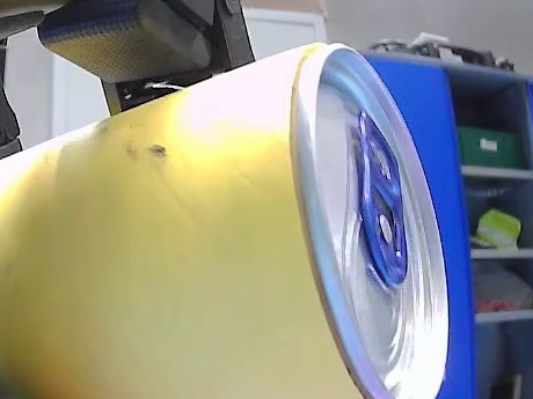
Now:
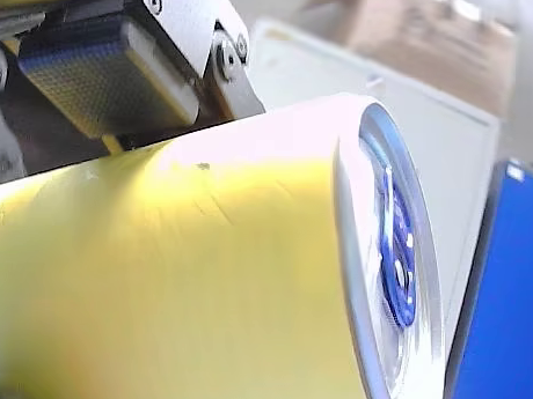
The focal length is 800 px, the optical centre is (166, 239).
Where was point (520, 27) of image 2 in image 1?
out of view
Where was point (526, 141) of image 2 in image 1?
[355, 29]
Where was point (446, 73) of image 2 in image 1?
out of view
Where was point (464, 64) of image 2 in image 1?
out of view
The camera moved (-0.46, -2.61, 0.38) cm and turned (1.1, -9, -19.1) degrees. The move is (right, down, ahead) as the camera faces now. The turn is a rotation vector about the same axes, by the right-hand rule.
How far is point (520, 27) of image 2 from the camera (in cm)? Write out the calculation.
In image 1: out of view, so can't triangulate
Estimated depth ≈ 303.9 cm
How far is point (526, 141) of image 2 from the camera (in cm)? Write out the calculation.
In image 1: (355, 29)
Lens distortion: too large to triangulate
Estimated depth ≈ 293.3 cm
